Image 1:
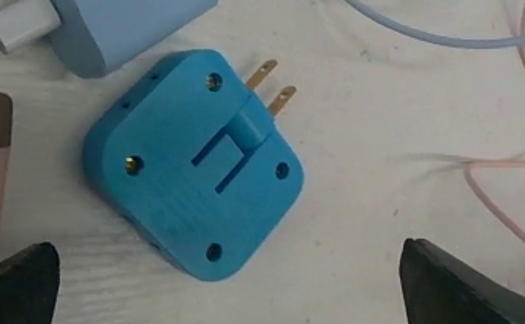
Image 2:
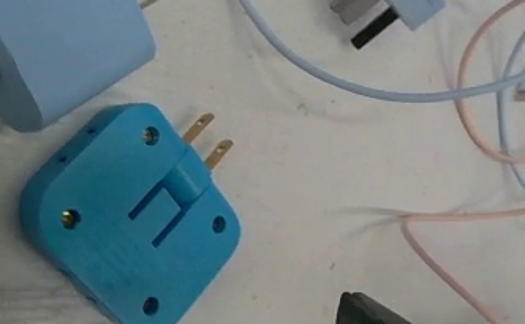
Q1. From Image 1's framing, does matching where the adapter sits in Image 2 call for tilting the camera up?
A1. yes

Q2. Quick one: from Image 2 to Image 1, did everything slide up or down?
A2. up

